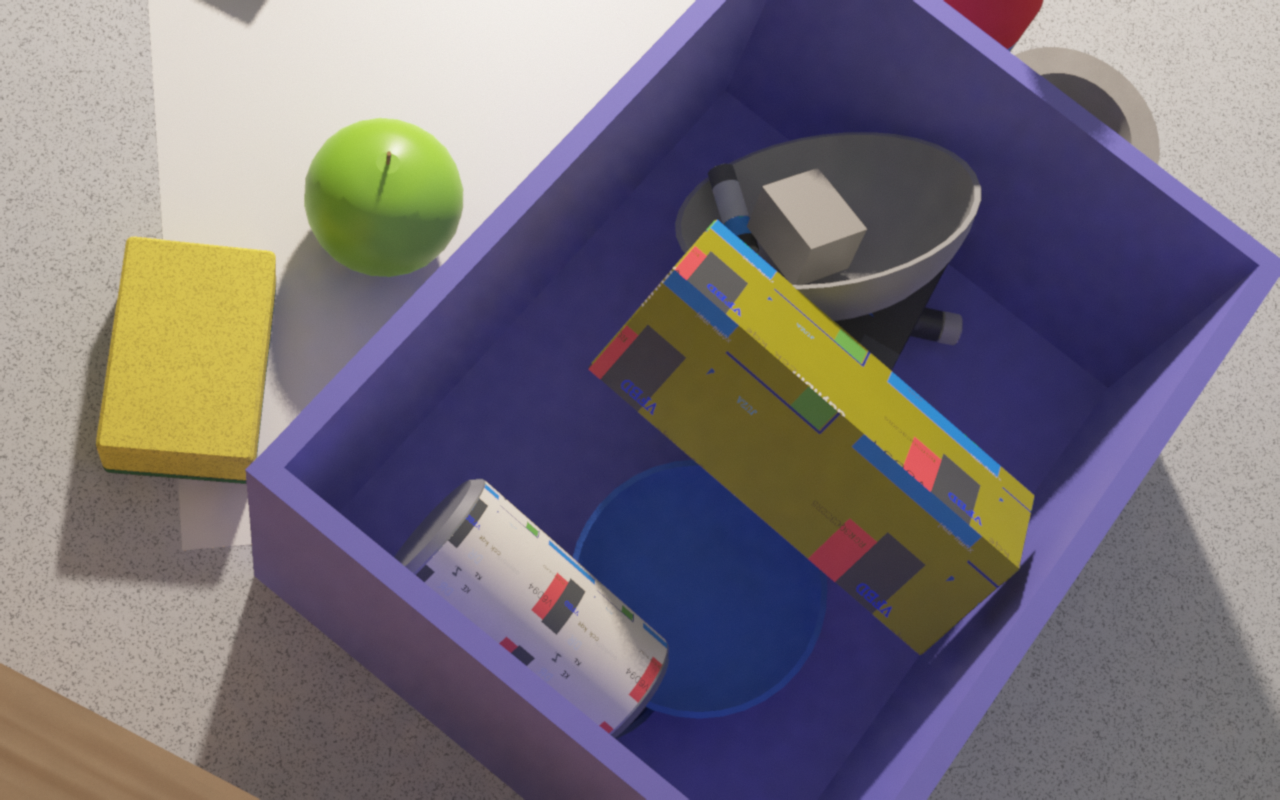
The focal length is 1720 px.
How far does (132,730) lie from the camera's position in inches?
32.23

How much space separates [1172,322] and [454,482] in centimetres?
38.4

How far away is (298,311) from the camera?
90.8 cm

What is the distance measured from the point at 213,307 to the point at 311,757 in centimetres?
22.7

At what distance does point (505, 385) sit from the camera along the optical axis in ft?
2.99

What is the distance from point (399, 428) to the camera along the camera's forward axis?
0.86 meters

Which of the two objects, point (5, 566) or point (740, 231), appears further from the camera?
point (740, 231)

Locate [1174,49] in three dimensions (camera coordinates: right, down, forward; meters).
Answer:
(0.335, -0.220, 1.078)

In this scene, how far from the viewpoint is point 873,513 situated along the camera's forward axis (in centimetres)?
76.2

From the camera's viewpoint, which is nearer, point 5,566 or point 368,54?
point 5,566

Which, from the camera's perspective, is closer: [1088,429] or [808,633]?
[808,633]

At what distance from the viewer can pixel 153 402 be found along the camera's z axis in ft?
2.75

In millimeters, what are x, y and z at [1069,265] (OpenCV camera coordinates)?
(230, -72, 920)

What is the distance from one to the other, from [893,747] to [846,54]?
362 millimetres

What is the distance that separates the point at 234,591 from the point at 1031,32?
1.923 feet

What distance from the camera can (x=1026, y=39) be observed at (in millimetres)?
1059

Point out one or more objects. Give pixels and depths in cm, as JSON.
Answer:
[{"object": "sponge", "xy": [187, 361], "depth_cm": 84.7}, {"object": "block", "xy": [806, 227], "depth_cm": 85.5}]

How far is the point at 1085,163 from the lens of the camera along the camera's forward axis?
0.85 m
